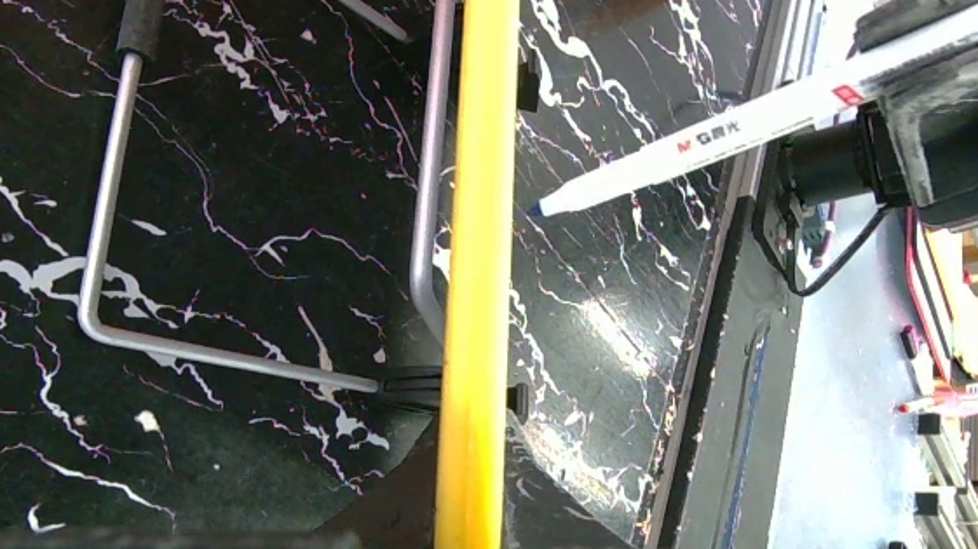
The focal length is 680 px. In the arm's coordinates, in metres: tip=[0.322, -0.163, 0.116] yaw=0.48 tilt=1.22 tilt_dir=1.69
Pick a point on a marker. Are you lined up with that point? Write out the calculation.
Marker: at (855, 81)
Spot straight below the gripper: (246, 443)
Error right in the picture ≈ 0.055 m
Error up in the picture ≈ 0.079 m
Picture right, in the arm's axes = (cos(yaw), sin(yaw)) = (cos(0.48), sin(0.48)) = (0.887, 0.462)
Picture up, in the arm's axes = (-sin(yaw), cos(yaw)) = (-0.462, 0.887)
Move = error right · picture right + error up · picture up = 0.055 · (0.887, 0.462) + 0.079 · (-0.462, 0.887) = (0.012, 0.095) m
Target = tip + move = (0.322, -0.163) + (0.012, 0.095) = (0.334, -0.068) m
Length of the move = √(0.012² + 0.095²) = 0.096 m
Lined up (within 0.02 m)? 0.096 ≥ 0.02, so no
